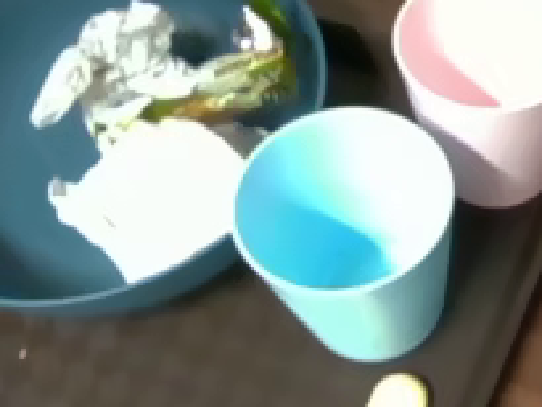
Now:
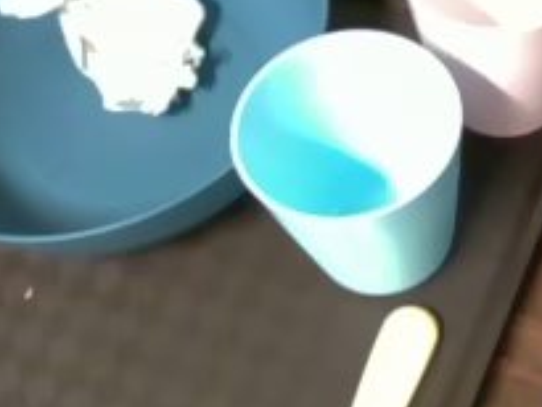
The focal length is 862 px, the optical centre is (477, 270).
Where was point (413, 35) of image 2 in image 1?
[408, 112]
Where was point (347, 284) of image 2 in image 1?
[338, 350]
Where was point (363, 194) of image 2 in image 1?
[357, 267]
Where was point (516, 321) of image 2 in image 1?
[505, 389]
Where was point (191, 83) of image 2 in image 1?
hidden
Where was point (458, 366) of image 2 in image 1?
out of view
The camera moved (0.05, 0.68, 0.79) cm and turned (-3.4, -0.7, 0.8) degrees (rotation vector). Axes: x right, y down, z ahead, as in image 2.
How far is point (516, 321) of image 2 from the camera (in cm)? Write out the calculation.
In image 1: (505, 389)
Lens distortion: small
With the camera's turn undone = (505, 389) rotated by (3.4, 0.7, -0.8) degrees = (517, 337)
Disparity in y = 337 - 321 = 16 px
Pixels from centre = 337 - 270 = 67 px
Depth = (focal length * move down - pixels from centre * move ahead) / disparity = (862 * 0.68 - 67 * 0.79) / 16 = (586.16 - 52.93) / 16 = 533.23 / 16 = 33.3 cm
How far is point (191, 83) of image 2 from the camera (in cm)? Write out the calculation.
In image 1: hidden, so can't triangulate
Estimated depth ~ 38.8 cm
